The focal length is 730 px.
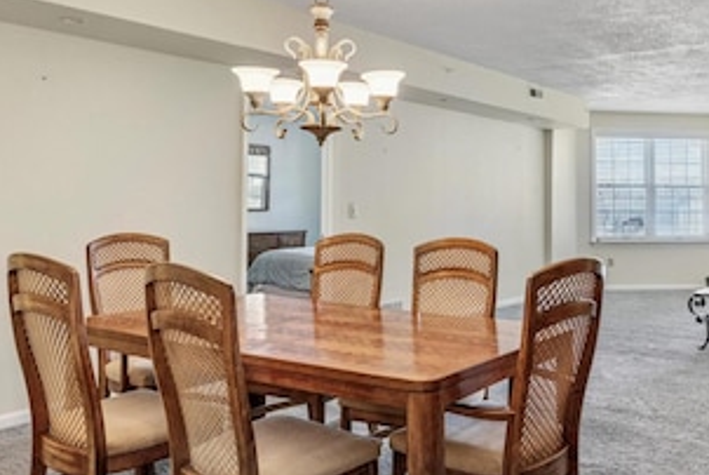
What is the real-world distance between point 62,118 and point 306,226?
219 inches

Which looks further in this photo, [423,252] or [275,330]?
[423,252]

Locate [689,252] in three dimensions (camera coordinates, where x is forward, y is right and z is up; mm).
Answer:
(9227, 4493, -207)

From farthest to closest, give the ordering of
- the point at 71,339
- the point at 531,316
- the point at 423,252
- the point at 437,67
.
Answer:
1. the point at 437,67
2. the point at 423,252
3. the point at 71,339
4. the point at 531,316

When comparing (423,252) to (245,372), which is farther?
(423,252)

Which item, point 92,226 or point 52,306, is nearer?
point 52,306

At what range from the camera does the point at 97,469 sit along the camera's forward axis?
2365 mm

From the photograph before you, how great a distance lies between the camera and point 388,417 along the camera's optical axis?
269 cm

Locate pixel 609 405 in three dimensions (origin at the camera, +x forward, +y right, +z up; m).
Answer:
(4.06, 1.48, -0.97)

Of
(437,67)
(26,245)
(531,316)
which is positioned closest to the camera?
(531,316)

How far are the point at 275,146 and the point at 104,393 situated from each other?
6380 millimetres

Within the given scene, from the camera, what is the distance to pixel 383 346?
238cm

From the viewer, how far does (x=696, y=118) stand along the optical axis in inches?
363

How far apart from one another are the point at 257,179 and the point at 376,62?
3950 mm

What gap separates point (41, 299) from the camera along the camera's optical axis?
239 cm

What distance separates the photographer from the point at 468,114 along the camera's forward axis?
7.47m

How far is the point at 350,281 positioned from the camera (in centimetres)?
364

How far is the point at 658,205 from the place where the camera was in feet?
30.5

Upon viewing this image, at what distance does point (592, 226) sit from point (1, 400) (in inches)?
286

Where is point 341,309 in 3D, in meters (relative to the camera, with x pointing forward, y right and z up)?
(3.25, -0.04, -0.31)

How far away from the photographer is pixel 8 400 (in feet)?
14.0

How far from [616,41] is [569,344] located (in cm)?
401

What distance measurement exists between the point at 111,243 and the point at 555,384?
2.31 m
